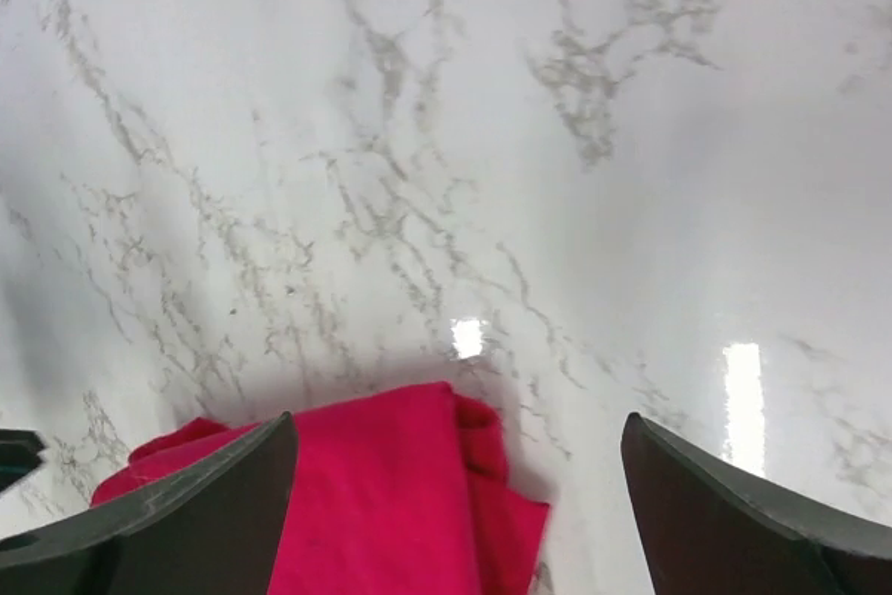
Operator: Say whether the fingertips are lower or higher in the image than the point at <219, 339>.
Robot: lower
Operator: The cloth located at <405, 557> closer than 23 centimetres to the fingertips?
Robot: yes
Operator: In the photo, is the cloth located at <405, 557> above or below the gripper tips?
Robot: below
